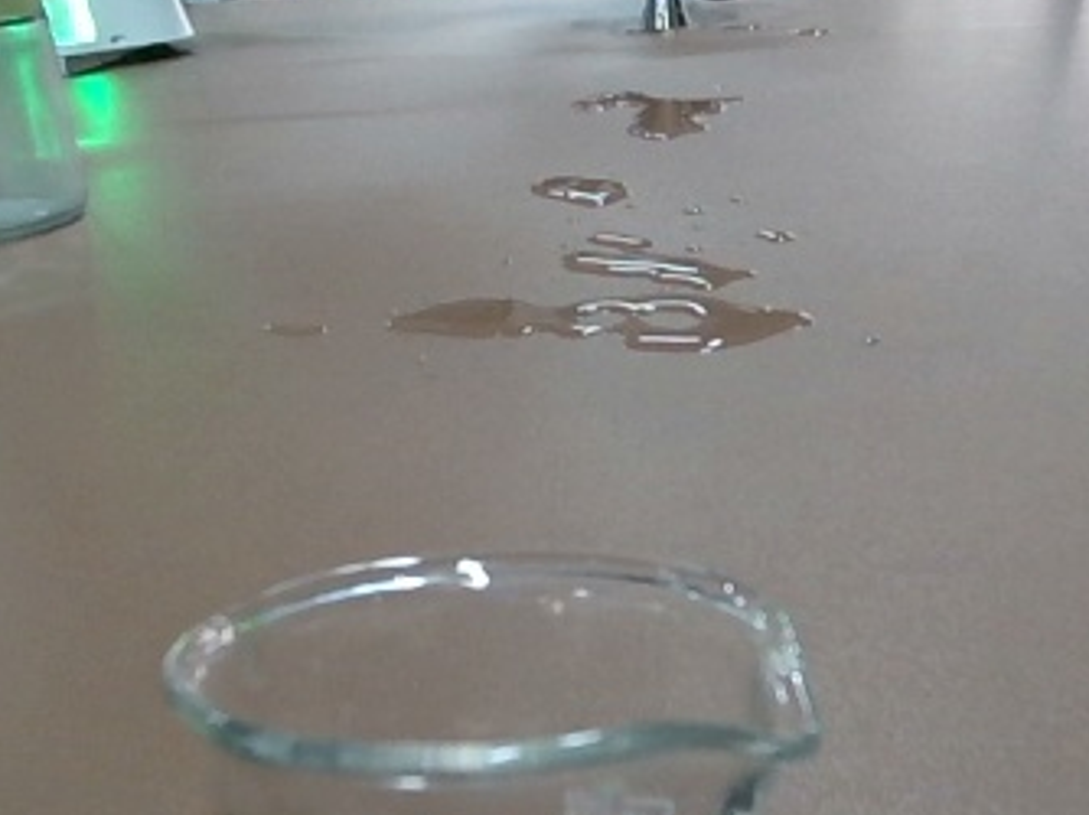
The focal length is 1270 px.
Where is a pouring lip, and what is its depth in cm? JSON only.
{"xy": [445, 757], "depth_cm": 9.8}
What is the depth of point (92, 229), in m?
0.530
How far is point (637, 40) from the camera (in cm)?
96.9
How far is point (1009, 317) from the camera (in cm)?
36.5
